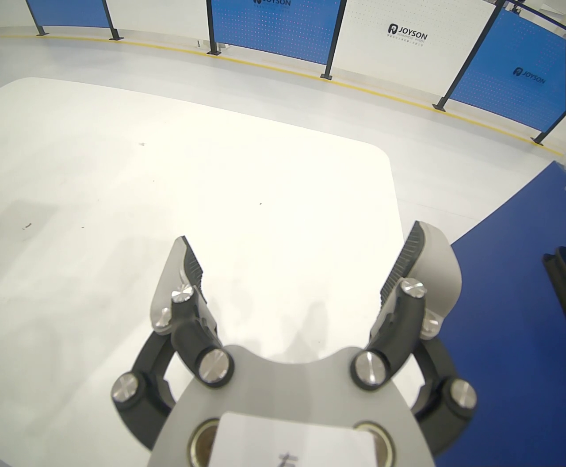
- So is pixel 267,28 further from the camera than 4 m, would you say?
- No.
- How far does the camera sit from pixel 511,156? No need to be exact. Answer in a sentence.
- Its depth is about 2.1 m.
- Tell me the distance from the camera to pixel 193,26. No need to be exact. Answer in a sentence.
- The camera is 2.4 m from pixel 193,26.
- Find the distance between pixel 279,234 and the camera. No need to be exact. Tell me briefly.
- Depth: 0.3 m.
